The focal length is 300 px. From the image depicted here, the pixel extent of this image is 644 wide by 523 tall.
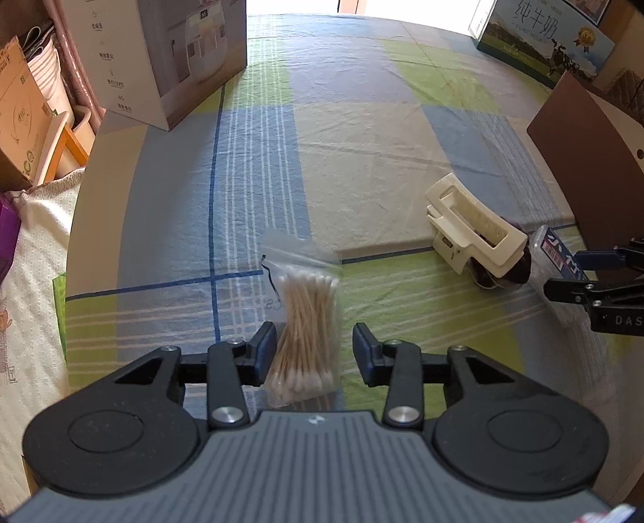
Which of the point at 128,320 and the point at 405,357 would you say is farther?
the point at 128,320

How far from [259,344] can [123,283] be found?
14.0 centimetres

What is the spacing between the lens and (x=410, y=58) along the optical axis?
34.9 cm

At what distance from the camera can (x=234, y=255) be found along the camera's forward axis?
20.3 cm

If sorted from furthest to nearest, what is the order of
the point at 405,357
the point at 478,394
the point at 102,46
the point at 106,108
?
the point at 106,108
the point at 102,46
the point at 405,357
the point at 478,394

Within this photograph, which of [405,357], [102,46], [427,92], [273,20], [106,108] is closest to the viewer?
[405,357]

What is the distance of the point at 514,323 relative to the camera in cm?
20.3

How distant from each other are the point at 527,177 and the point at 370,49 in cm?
27.0

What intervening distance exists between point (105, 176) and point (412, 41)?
0.48 m

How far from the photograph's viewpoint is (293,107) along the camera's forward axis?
0.27 metres

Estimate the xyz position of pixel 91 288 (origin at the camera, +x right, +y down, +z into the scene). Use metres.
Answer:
(-0.170, 0.025, 0.179)

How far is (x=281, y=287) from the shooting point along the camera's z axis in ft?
0.49

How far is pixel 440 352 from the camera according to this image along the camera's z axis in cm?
18.9

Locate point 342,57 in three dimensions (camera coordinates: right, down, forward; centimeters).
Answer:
(3.4, -25.7, 32.6)

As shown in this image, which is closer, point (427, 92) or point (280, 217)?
point (280, 217)

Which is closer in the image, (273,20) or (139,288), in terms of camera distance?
(139,288)

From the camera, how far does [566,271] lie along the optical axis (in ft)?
0.59

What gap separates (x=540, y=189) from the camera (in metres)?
0.27

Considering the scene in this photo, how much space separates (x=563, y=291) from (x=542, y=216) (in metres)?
0.13

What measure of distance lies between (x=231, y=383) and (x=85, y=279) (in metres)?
0.19

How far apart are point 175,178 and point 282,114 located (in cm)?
11.8

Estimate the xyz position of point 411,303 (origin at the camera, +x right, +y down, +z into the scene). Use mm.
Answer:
(68, 33, 203)

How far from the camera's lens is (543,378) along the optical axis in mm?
183
